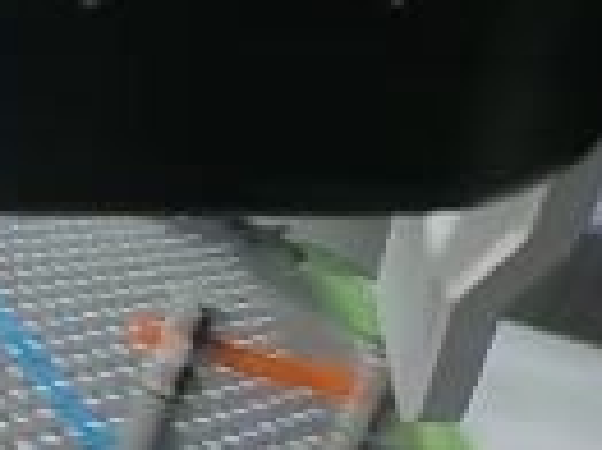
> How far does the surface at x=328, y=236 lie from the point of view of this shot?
34.4 inches
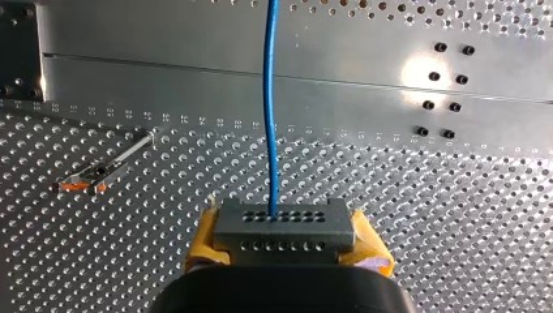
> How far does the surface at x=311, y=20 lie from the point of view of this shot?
16.0 inches
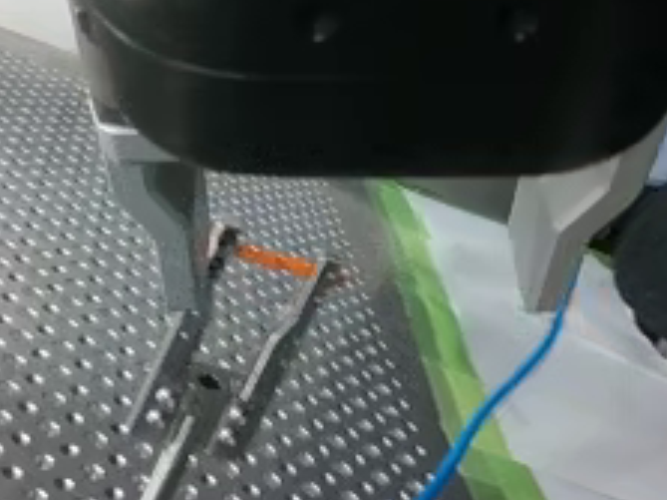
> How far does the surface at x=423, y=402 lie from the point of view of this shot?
20.6 inches
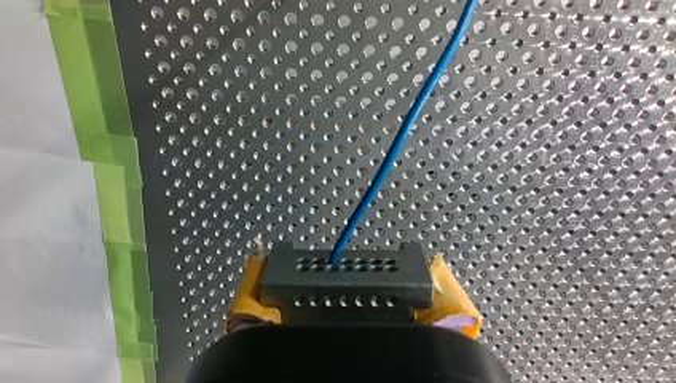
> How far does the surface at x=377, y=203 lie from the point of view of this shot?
16.9 inches
